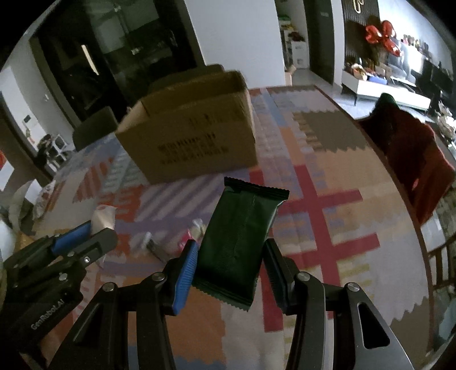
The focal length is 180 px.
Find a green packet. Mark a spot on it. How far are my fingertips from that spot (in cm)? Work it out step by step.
Where the fingertips would meet: at (232, 244), depth ≈ 12.9 cm
Green packet: at (230, 253), depth ≈ 11.2 cm
Forward = object depth - fingertip depth = 11.2 - 12.9 = -1.7 cm
Right of the fingertips ≈ -0.1 cm
Down from the fingertips ≈ 0.2 cm
Total distance = sqrt(forward^2 + right^2 + down^2) = sqrt((-1.7)^2 + (-0.1)^2 + 0.2^2) = 1.7 cm
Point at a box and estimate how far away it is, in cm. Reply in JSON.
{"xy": [192, 127], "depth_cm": 25.2}
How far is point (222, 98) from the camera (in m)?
0.214
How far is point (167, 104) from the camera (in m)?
0.343
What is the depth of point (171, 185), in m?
0.352
